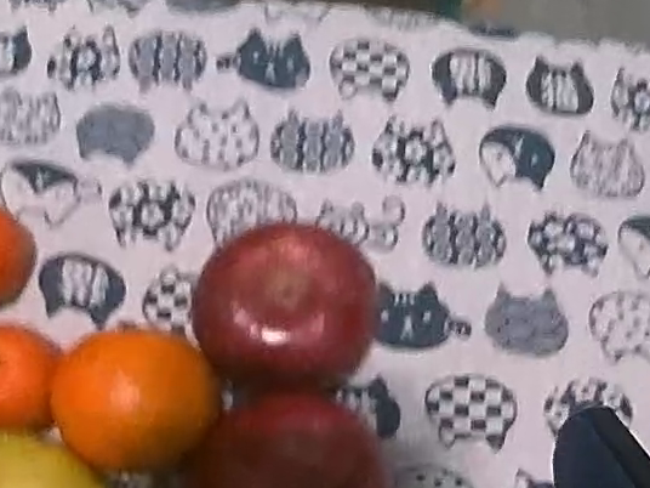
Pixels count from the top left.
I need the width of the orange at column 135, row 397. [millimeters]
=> 60
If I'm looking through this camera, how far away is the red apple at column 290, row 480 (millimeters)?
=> 227
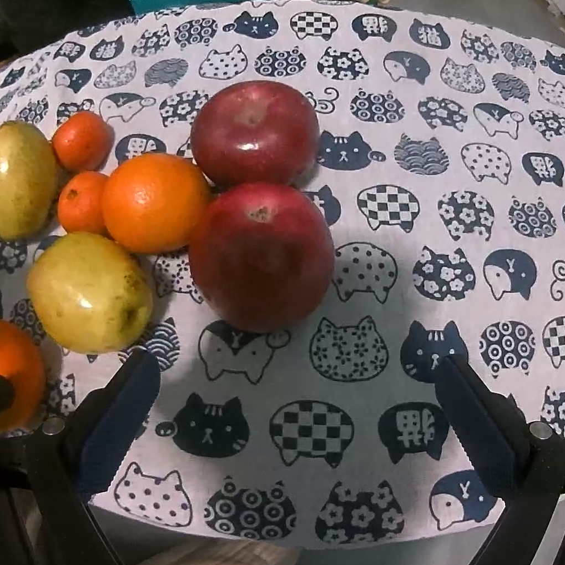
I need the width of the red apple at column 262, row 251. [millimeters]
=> 64
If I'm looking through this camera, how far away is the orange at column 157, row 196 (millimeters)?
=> 154
